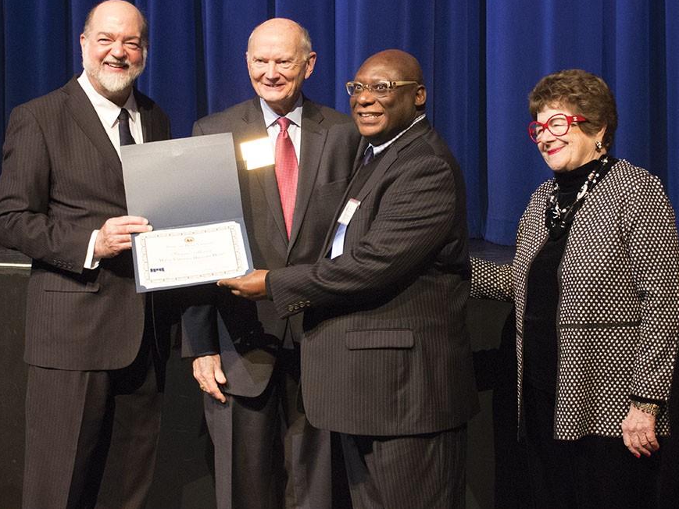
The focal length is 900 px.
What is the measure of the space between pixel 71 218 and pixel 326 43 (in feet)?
5.72

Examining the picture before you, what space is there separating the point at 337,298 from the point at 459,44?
188cm

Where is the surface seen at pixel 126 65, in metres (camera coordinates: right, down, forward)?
(-0.56, -0.50, 2.38)

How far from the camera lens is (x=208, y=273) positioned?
6.95 ft

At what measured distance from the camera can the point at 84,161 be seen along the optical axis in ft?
7.56

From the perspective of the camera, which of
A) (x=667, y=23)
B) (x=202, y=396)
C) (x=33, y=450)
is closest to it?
(x=33, y=450)

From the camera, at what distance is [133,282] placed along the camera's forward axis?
2.39 metres

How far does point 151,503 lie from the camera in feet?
9.81

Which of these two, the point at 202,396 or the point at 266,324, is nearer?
the point at 266,324

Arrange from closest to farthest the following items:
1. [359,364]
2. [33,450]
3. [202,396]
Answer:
[359,364] → [33,450] → [202,396]

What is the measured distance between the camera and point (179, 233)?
2.16 m

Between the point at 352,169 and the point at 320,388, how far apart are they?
0.60m

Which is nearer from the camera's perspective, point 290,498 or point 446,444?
point 446,444

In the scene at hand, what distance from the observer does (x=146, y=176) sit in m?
2.15

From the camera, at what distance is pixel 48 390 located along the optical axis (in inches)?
94.3

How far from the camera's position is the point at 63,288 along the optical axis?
7.71ft

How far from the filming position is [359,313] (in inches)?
82.0

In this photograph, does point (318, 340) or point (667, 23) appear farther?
point (667, 23)

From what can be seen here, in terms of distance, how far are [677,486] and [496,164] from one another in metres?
1.47

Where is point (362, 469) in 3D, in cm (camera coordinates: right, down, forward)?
(6, 54, 225)

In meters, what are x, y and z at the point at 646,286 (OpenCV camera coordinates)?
(0.69, 0.07, 2.03)

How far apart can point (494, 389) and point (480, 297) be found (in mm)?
372

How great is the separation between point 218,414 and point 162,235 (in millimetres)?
586
